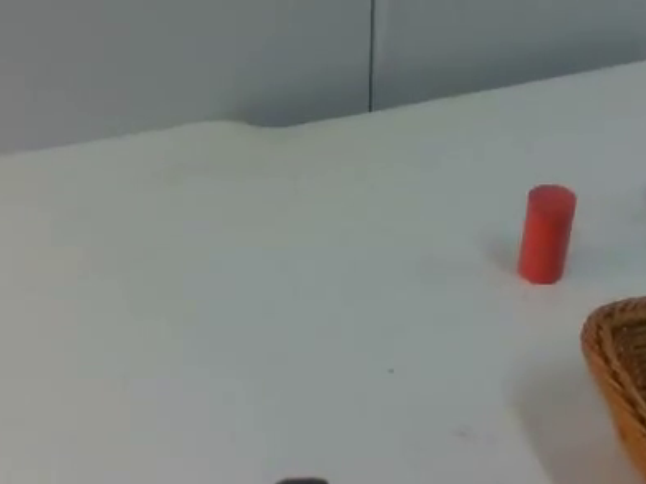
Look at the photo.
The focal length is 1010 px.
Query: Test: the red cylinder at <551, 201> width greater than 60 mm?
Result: No.
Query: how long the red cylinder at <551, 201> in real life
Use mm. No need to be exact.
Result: 67 mm.
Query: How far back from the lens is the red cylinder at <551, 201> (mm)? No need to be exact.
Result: 640 mm.
